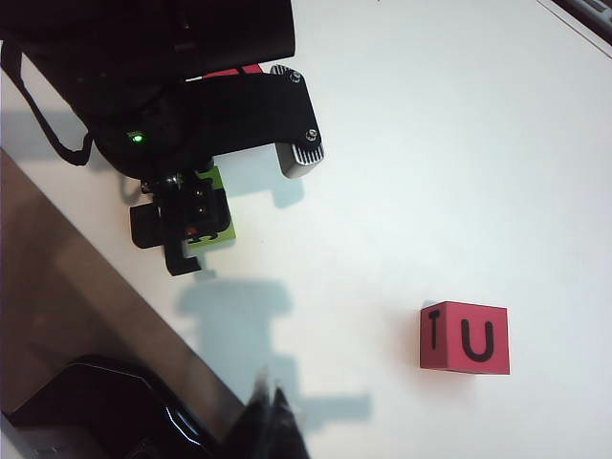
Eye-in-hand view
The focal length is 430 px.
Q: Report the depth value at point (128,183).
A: Its depth is about 39.8 cm.
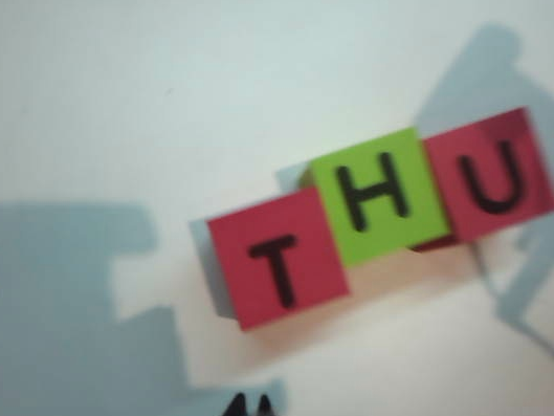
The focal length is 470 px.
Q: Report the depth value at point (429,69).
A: Its depth is about 26.3 cm.
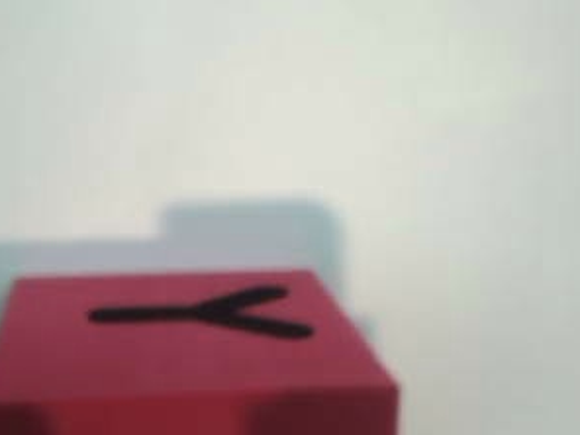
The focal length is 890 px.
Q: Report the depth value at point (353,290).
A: Its depth is about 15.8 cm.
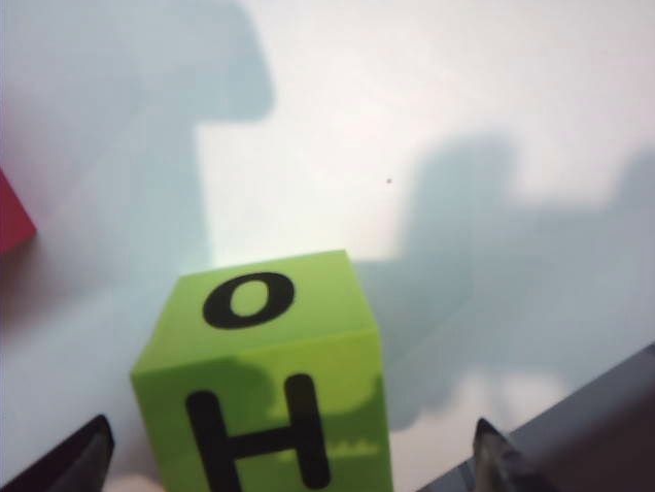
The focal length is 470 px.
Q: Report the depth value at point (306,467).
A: Its depth is about 10.6 cm.
